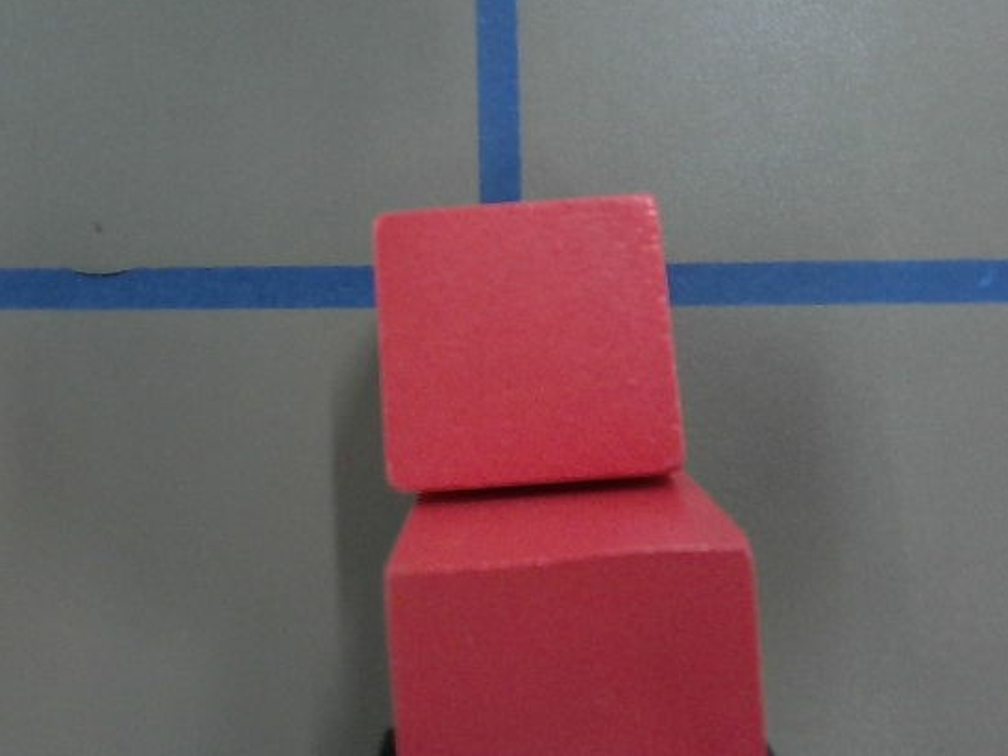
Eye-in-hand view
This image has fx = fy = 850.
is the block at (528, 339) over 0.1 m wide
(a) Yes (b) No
(b)

